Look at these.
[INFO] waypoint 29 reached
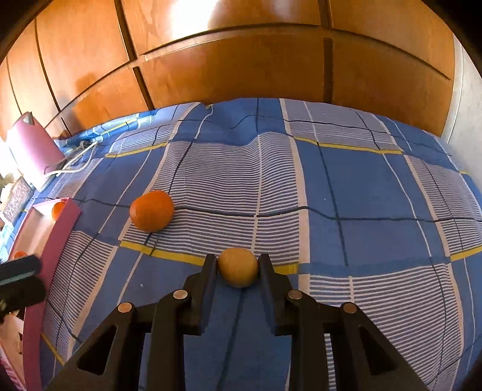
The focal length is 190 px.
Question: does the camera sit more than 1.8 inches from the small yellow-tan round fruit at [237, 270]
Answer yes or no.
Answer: yes

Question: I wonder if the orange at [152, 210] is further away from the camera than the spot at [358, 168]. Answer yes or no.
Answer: no

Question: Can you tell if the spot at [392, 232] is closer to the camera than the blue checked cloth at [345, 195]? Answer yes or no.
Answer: yes

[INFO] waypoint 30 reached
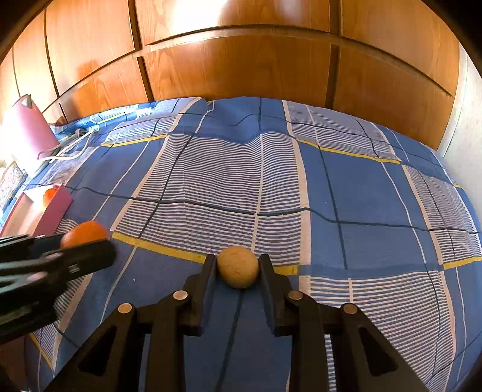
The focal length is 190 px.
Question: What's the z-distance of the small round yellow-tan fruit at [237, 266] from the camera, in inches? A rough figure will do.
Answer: 4 inches

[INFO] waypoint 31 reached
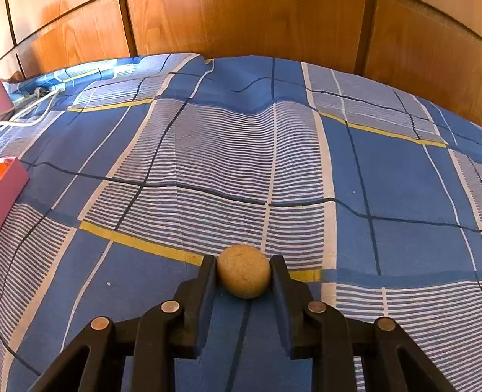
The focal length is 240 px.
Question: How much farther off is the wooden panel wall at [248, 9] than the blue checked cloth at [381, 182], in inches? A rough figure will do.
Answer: 4 inches

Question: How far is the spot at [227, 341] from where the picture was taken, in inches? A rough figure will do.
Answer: 4 inches

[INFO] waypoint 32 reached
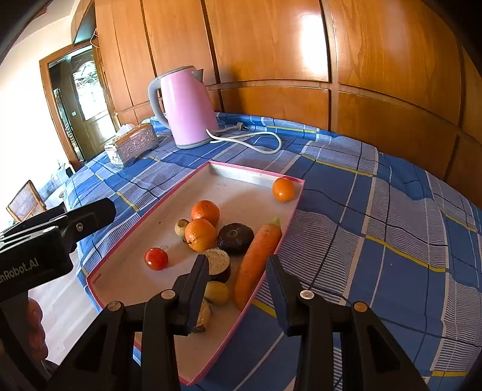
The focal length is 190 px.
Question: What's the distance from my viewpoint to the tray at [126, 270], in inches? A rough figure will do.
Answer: 8 inches

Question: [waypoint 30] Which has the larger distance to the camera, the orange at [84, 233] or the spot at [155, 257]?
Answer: the spot at [155, 257]

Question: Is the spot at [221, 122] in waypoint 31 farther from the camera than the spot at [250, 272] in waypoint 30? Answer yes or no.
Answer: yes

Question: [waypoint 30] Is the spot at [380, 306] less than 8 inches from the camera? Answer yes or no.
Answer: yes

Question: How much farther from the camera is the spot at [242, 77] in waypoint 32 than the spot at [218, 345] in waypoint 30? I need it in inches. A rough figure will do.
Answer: 15 inches

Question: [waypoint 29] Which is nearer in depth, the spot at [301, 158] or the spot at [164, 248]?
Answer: the spot at [164, 248]

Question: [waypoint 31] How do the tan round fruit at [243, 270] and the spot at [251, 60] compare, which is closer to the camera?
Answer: the tan round fruit at [243, 270]

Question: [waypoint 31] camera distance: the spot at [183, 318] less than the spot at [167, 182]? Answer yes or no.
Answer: yes

